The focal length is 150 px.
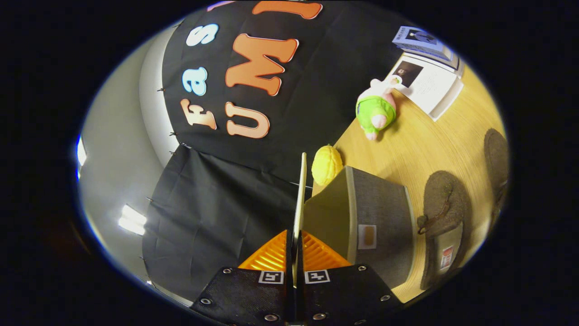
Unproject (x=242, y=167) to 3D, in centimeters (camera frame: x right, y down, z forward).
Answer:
(-40.8, -1.6, 114.5)

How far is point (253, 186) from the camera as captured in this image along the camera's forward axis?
108.0cm

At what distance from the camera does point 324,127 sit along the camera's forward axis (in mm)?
734

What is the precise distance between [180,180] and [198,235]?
21.68 inches

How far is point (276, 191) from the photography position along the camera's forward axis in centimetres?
107.1

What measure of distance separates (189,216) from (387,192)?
1214 millimetres

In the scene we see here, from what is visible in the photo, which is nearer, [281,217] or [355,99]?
[355,99]

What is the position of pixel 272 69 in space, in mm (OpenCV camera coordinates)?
(-89, -499, 502)

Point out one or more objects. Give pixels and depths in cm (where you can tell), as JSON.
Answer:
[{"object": "open book", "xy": [427, 86]}, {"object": "grey fabric storage box", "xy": [380, 222], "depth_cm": 17.2}, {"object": "table", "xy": [407, 145], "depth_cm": 27.7}, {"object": "yellow ball-like toy", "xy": [326, 163], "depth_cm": 54.6}]

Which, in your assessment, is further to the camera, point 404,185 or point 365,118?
point 365,118

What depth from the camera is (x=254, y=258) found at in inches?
3.43

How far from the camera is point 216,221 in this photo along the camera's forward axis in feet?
2.986

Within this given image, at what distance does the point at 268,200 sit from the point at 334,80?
3.145 ft

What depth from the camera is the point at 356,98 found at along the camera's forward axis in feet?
1.801

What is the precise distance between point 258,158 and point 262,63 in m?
0.759

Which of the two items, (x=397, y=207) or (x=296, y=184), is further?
(x=296, y=184)

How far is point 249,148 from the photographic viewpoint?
3.298 feet

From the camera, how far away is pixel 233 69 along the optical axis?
0.510 m
